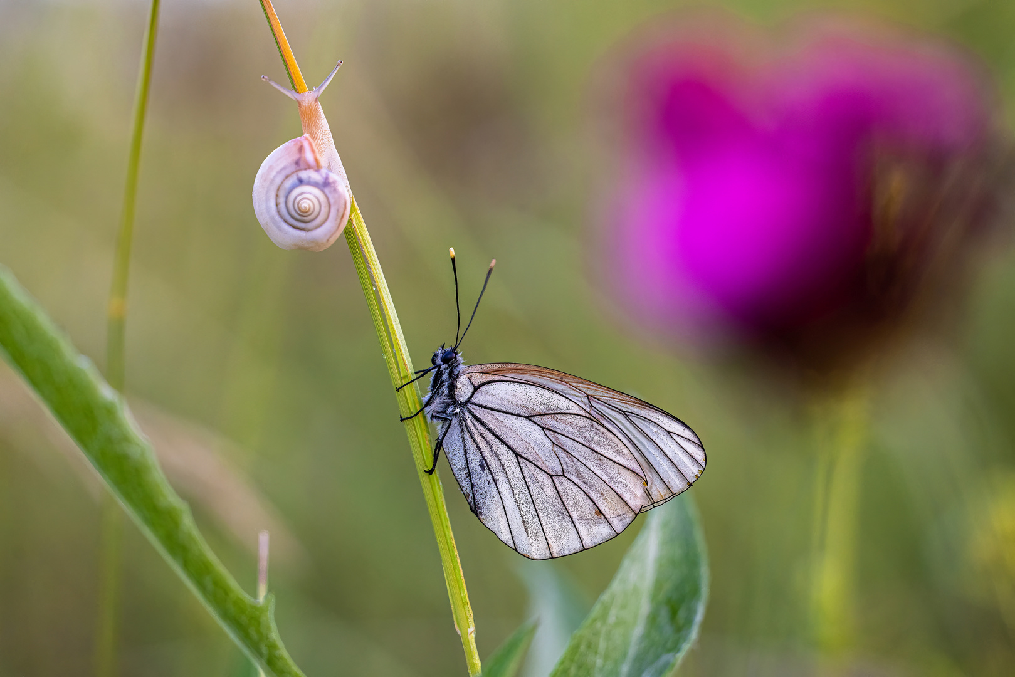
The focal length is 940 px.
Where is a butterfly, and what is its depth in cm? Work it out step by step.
Pixel: (550, 450)
Edge pixels: (401, 386), (669, 498)
Size in pixels = sqrt((669 - 401)**2 + (498 - 386)**2) = 290 px
True size ~ 4.2 cm
Depth = focal length * true size / size in pixels = 940 * 4.2 / 290 = 13.6 cm
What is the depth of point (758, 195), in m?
0.154
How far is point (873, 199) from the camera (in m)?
0.146
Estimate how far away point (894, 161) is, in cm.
14.9
